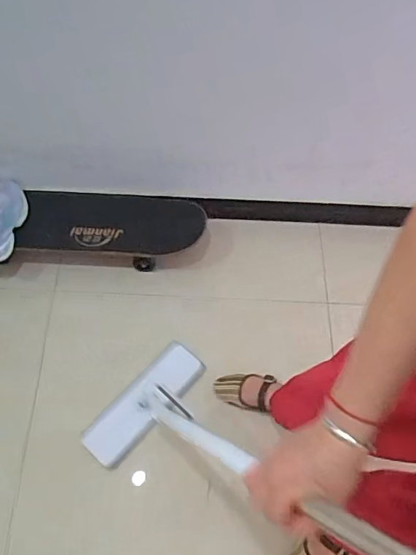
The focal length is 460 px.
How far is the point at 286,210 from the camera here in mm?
1421

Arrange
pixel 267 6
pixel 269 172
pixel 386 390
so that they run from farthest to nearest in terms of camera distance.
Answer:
1. pixel 269 172
2. pixel 267 6
3. pixel 386 390

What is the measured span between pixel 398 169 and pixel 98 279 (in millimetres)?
875

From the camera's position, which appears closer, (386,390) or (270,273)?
(386,390)

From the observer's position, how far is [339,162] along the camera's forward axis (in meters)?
1.242

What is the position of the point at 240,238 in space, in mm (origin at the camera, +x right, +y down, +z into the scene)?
(99, -117, 1411)

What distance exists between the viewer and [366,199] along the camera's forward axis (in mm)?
1382

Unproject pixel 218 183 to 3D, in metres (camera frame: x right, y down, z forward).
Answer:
(0.028, -0.261, 1.304)

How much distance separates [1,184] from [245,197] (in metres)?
0.701

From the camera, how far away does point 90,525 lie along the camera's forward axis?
1021 mm

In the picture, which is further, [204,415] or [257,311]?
[257,311]

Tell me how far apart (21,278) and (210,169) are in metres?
0.621

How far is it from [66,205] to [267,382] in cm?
74.9

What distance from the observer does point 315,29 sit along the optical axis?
786mm

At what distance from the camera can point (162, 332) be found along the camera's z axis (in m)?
1.238

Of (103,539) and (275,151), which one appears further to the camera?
(275,151)

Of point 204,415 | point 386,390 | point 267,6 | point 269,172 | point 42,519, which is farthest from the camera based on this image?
point 269,172

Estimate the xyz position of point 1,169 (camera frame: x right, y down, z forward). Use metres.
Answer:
(-0.567, -0.296, 1.241)

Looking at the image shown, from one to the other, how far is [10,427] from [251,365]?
0.709m

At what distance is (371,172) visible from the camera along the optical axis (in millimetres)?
1283

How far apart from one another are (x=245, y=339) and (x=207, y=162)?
484 millimetres

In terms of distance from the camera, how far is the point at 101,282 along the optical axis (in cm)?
129.1

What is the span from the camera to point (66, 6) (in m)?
0.739
